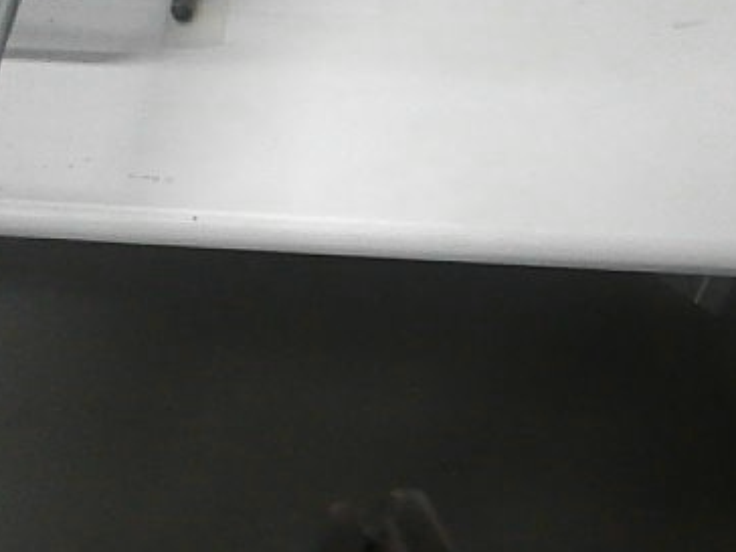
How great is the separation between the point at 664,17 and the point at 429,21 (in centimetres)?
11.4

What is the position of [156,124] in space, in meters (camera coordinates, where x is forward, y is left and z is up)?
(0.470, 0.099, 0.071)

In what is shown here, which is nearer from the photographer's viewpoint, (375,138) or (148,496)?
(375,138)

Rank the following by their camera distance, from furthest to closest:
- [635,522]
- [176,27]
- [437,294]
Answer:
[437,294], [635,522], [176,27]

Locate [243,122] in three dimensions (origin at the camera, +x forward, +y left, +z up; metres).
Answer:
(0.469, 0.058, 0.072)

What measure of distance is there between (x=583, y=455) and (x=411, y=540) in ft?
3.447

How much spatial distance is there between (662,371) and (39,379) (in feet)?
2.400

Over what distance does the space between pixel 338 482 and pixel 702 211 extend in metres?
0.744

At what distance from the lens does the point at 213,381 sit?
3.840 feet

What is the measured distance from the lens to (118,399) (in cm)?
117.0

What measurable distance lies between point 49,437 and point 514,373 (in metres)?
0.547

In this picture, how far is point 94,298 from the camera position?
122.2cm

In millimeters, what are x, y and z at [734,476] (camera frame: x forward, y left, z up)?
(1087, -401, -219)

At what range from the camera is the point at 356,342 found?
118.1 centimetres

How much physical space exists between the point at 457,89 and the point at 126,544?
0.799 metres

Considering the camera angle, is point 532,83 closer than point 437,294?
Yes

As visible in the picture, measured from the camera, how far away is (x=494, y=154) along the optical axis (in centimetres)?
45.7

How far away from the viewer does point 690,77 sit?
1.553 ft

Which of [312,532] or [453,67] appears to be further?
[312,532]

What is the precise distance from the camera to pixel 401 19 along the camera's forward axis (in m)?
0.496

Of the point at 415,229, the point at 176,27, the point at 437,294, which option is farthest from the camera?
the point at 437,294

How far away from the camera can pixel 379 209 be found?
446mm

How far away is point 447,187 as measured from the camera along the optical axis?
45.0cm
